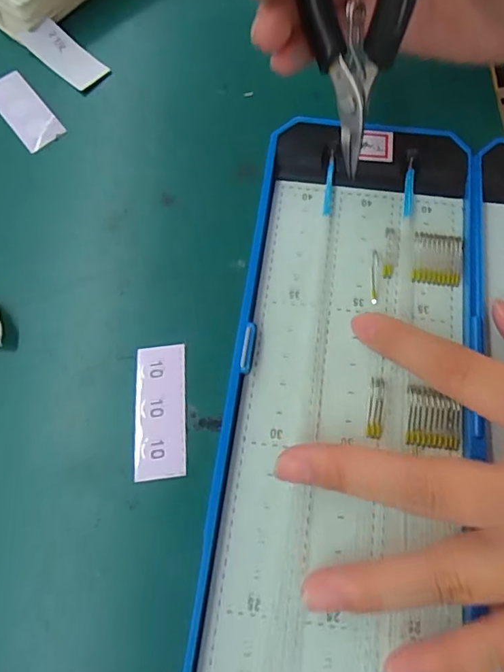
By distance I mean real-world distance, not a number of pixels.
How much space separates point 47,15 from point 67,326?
15.6 centimetres

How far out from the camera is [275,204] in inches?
8.27

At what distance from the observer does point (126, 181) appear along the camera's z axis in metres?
0.225

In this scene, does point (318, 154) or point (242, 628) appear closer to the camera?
point (242, 628)

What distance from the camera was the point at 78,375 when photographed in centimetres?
21.2

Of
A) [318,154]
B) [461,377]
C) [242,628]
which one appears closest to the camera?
[461,377]

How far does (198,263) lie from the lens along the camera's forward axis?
21.4cm

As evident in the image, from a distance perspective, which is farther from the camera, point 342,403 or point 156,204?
point 156,204

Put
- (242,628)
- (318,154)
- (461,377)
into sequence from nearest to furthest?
1. (461,377)
2. (242,628)
3. (318,154)

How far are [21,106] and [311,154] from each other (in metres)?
0.139

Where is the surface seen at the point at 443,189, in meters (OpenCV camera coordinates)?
(0.082, -0.063, 0.201)

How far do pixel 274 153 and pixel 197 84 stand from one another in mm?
63

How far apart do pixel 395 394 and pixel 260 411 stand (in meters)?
0.050

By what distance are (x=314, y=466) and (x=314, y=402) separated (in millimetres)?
28

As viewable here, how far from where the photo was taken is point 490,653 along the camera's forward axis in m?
0.161

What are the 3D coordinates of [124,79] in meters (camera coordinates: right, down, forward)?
(-0.063, -0.127, 0.236)

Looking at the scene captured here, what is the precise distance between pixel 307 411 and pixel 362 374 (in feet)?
0.080

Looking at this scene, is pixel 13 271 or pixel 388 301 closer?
pixel 388 301

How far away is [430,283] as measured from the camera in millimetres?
196

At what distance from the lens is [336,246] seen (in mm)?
204

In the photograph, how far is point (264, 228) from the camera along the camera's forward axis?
0.209m

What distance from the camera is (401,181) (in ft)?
0.666

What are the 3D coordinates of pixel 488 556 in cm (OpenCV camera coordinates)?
(7.0, 6.2, 15.9)
